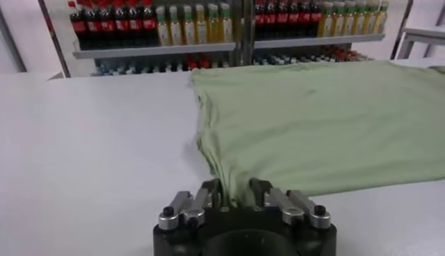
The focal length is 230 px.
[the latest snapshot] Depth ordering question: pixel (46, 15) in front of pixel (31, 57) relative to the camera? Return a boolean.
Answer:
true
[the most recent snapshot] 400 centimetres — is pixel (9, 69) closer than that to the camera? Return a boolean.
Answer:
true
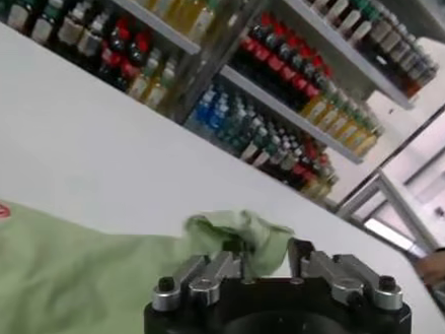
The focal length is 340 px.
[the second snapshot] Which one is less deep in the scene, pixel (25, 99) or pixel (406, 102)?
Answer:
pixel (25, 99)
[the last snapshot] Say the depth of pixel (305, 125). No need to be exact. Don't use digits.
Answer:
one hundred fifty centimetres
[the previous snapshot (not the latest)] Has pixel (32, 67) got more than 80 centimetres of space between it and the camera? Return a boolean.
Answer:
true
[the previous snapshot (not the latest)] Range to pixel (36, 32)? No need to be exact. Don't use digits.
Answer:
one hundred seventy-nine centimetres
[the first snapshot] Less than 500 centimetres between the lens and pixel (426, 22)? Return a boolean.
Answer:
true
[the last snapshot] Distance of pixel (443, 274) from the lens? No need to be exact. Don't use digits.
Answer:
one hundred two centimetres
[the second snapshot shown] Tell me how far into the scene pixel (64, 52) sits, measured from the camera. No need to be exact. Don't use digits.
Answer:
one hundred twenty-four centimetres
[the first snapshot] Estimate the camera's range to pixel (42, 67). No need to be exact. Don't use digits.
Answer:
one hundred ninety-four centimetres
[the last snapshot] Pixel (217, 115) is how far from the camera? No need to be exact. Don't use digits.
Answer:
one hundred forty-four centimetres
